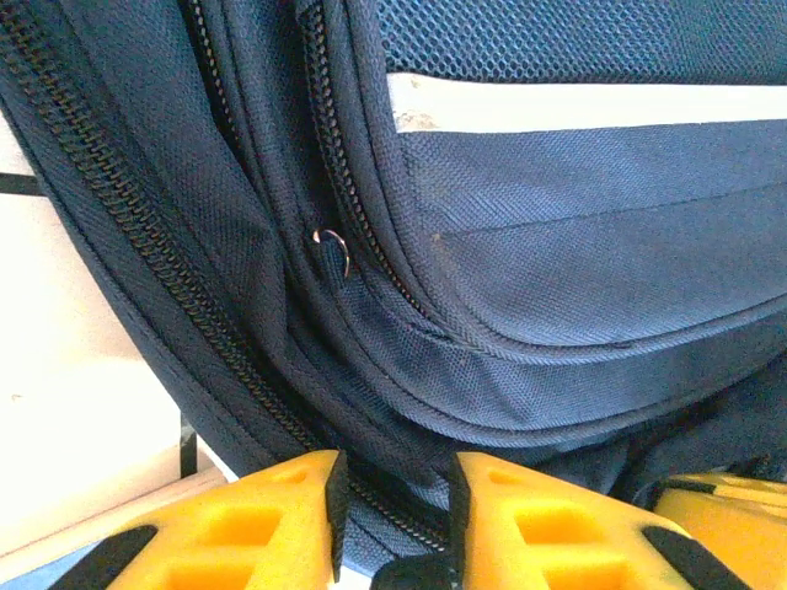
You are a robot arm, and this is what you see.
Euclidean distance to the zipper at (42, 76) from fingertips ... 9 centimetres
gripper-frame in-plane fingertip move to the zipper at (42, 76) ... left: 6 centimetres; up: 7 centimetres
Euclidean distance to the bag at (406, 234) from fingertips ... 5 centimetres
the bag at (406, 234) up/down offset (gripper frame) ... up: 4 centimetres
